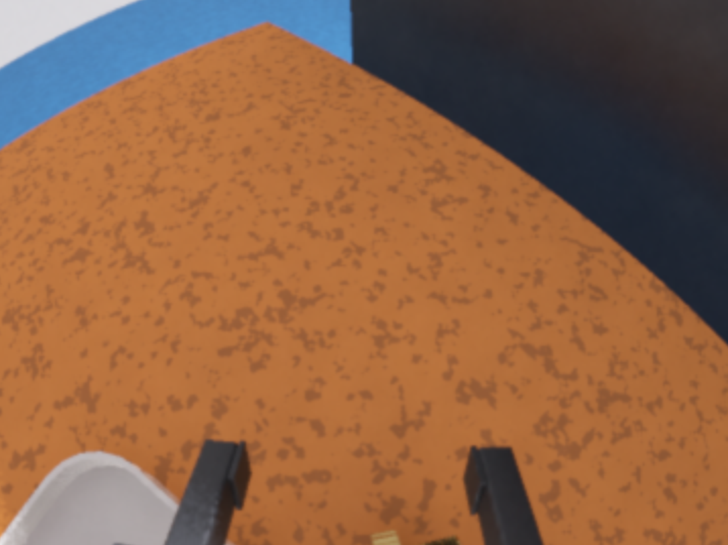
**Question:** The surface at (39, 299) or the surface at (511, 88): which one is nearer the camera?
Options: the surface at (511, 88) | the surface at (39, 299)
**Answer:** the surface at (39, 299)

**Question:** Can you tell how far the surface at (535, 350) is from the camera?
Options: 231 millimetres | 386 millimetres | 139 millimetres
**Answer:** 231 millimetres

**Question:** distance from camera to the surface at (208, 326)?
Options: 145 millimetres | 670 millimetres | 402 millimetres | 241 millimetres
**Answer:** 241 millimetres

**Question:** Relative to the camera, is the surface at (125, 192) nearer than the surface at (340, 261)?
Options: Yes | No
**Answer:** No

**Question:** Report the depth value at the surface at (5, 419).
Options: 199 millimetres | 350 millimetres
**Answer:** 199 millimetres

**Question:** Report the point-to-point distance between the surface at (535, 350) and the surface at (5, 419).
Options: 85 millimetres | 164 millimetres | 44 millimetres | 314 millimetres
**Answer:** 314 millimetres

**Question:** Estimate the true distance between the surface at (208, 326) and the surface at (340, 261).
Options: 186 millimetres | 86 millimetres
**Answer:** 86 millimetres

